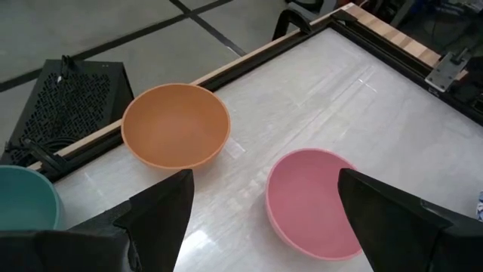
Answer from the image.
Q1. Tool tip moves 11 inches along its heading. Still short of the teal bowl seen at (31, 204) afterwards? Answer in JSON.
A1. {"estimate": false}

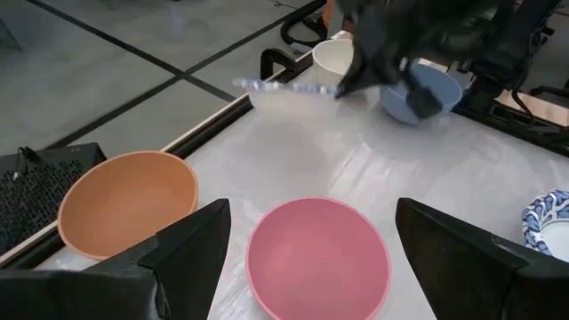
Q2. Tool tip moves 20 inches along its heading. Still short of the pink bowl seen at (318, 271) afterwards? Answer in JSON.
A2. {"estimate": false}

